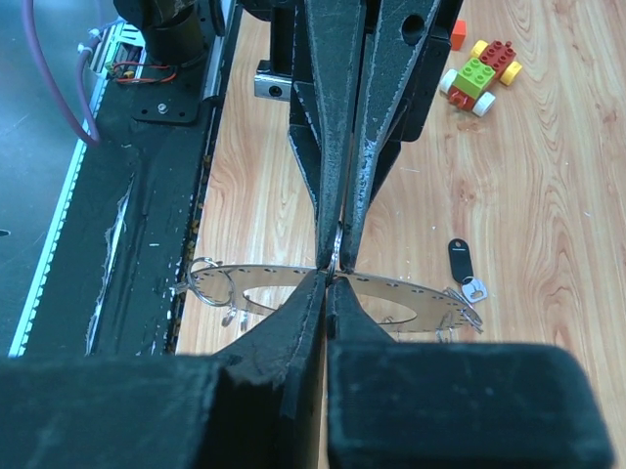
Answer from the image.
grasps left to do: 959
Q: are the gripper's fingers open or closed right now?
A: pretty much closed
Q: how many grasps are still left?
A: 959 grasps
Q: Compute the depth difference, the spot at pixel (523, 31) minus the spot at pixel (10, 128).
A: 7.0 centimetres
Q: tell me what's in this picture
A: dark robot gripper fingers meet around a thin metal piece with holes and wire rings, above a wood-grain table with a colorful toy brick car and a small black tag-like item on it.
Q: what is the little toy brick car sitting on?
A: the wood-grain table
Q: How far is the point @ (462, 260) from me, looking through this camera?
A: 41.0 centimetres
